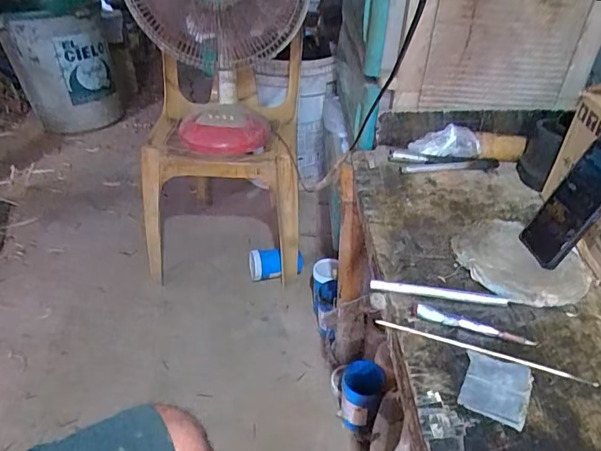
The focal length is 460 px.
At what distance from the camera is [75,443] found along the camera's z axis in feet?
1.392

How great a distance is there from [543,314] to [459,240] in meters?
0.150

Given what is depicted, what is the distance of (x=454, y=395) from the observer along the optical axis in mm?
440

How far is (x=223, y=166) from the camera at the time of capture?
110.0cm

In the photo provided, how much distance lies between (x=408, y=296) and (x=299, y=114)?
1175 millimetres

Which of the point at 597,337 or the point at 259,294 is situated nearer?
the point at 597,337

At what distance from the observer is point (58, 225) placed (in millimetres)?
1548

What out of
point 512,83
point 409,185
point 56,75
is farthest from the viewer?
point 56,75

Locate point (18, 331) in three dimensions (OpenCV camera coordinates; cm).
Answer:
(-69.6, 26.3, 118.0)

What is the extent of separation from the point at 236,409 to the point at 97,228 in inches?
32.22

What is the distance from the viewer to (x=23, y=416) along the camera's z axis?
39.02 inches

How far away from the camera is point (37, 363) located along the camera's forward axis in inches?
43.56

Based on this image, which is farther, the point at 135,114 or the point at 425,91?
the point at 135,114

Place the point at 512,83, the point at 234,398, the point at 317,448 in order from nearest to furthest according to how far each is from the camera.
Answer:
the point at 512,83 → the point at 317,448 → the point at 234,398

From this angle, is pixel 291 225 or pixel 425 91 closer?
pixel 425 91

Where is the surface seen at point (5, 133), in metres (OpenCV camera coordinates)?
(-1.349, -0.421, 2.189)

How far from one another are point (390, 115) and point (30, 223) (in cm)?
126.0

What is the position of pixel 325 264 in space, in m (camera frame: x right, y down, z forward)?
(0.066, 0.102, 1.212)

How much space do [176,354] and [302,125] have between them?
0.882 meters

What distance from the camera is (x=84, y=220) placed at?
157.2cm

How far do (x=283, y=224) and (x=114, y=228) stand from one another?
594mm

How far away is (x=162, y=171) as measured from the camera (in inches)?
43.22

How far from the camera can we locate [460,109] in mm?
872
